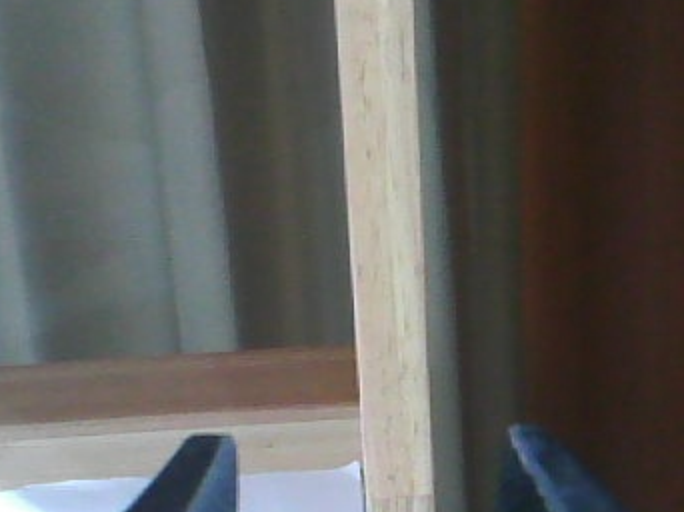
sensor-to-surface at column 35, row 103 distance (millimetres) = 606
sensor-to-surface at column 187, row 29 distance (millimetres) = 597
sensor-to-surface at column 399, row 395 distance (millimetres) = 214
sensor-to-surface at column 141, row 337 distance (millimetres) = 651
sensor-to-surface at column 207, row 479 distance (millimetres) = 102
